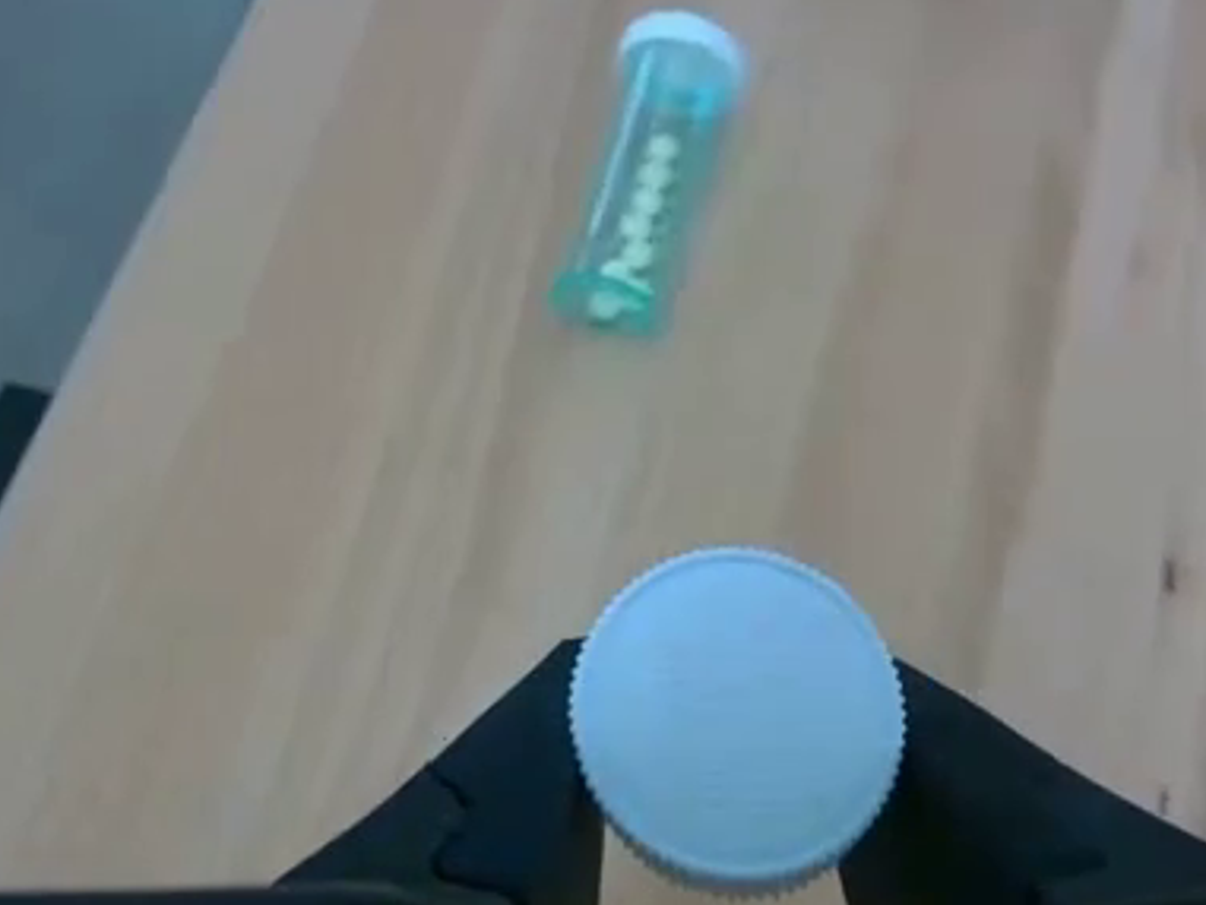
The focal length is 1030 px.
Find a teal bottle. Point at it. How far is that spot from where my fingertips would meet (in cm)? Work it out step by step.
Where the fingertips would meet: at (704, 689), depth ≈ 11.0 cm
Teal bottle: at (647, 216), depth ≈ 21.5 cm
Forward = object depth - fingertip depth = 21.5 - 11.0 = 10.5 cm
Right of the fingertips ≈ -0.2 cm
Down from the fingertips ≈ -8.0 cm
Distance = √(forward² + right² + down²) = √(10.5² + (-0.2)² + (-8.0)²) = 13.2 cm
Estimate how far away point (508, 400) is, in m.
0.210
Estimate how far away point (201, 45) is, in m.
1.399
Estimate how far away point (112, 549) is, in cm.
20.1
